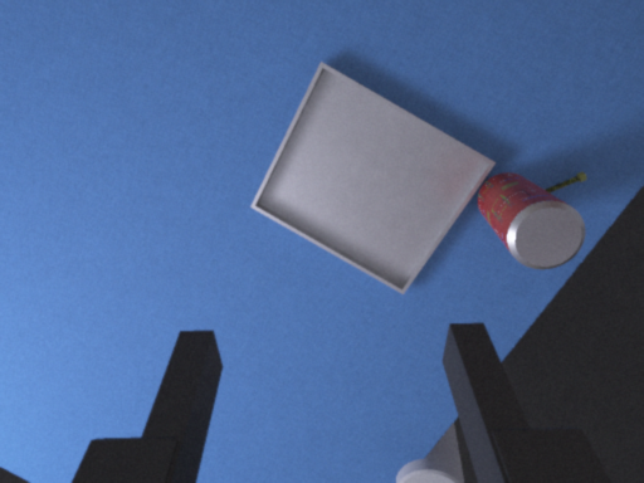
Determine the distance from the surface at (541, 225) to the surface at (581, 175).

Approx. 145 mm.

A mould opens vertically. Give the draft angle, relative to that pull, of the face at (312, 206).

Approx. 90 deg.

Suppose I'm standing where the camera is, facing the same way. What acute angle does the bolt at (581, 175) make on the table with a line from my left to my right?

Approx. 28 deg.

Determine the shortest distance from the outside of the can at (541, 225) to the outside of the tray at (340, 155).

Approx. 5 mm.

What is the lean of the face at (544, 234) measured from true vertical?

Approx. 90 deg.

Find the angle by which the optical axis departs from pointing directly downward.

Approx. 21 deg.

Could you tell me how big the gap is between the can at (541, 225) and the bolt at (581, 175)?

Approx. 7 mm.

